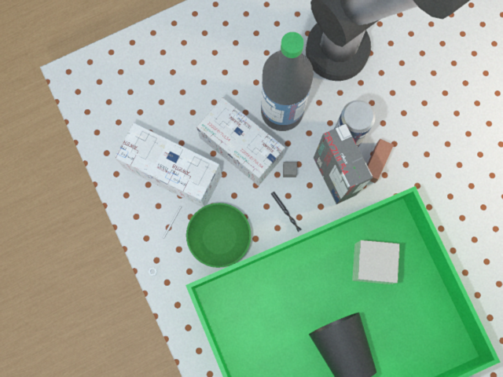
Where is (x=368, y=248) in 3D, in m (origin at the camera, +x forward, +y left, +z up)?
(1.045, -0.188, -0.096)

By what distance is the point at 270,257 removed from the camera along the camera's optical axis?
3.624ft

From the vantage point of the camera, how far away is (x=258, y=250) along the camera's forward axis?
3.640 ft

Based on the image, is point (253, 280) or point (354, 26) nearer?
point (354, 26)

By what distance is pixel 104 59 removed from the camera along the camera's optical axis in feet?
3.844

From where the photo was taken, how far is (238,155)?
1065 millimetres

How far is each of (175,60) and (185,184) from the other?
0.262m

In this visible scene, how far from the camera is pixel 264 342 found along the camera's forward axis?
1.079 meters

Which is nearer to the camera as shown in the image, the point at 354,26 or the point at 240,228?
the point at 354,26

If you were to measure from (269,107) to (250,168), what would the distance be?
10.4 centimetres

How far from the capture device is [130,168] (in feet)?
3.542

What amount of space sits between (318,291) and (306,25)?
1.563 feet

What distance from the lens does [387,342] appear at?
1.079 meters

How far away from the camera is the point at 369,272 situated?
1.038 meters

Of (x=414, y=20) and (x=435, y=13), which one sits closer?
(x=435, y=13)

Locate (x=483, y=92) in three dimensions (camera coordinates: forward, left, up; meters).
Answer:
(1.159, -0.412, 0.171)

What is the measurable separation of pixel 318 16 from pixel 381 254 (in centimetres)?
38.7
